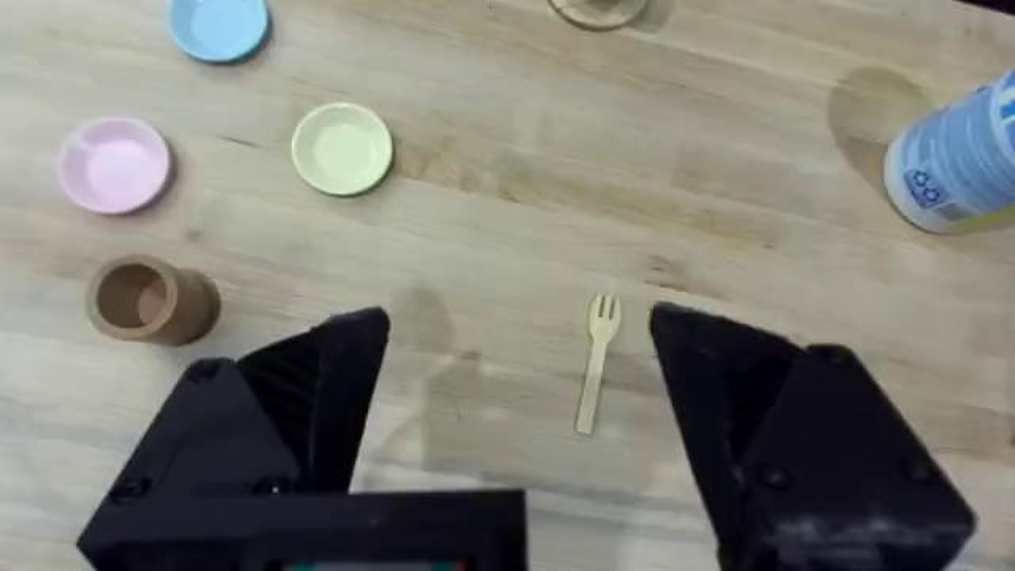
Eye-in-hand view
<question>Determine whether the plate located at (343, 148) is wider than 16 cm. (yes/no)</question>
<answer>no</answer>
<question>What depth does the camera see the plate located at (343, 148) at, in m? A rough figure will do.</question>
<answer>0.48 m</answer>
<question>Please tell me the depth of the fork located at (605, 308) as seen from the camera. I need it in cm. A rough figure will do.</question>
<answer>48 cm</answer>
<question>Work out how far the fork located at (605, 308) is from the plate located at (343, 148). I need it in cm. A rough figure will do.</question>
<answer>25 cm</answer>
